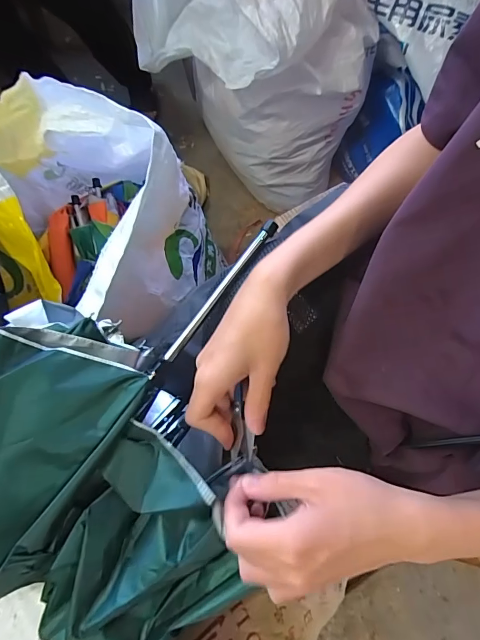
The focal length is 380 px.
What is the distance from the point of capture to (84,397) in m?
0.28

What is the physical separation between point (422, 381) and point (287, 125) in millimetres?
850

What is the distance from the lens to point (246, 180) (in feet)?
3.73

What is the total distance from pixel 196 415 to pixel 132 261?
1.071 ft

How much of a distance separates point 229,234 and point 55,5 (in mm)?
688

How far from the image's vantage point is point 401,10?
2.558ft

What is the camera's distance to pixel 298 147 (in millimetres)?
995

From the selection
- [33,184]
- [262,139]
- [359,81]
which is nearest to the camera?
[33,184]

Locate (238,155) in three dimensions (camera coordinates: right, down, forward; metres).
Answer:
(0.000, -0.482, 1.082)

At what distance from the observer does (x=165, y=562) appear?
0.29 metres

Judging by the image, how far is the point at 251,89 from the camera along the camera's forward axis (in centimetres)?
87.1

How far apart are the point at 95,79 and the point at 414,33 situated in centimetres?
108.5

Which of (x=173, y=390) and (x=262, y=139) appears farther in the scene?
(x=262, y=139)

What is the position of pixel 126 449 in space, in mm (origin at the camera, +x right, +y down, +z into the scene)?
(-81, 94, 298)

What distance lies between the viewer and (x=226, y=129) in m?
1.06

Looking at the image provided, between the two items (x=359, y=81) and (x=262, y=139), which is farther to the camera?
(x=262, y=139)

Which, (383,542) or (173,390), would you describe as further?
(173,390)

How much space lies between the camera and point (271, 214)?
1233 millimetres

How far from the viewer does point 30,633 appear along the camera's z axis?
34.7 cm

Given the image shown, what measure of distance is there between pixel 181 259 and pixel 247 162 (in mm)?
549

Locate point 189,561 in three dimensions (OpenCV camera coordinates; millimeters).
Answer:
(-34, 173, 294)

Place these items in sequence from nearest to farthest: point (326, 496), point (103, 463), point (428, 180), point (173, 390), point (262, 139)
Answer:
point (428, 180) < point (326, 496) < point (103, 463) < point (173, 390) < point (262, 139)

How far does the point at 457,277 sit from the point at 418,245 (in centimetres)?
3.8
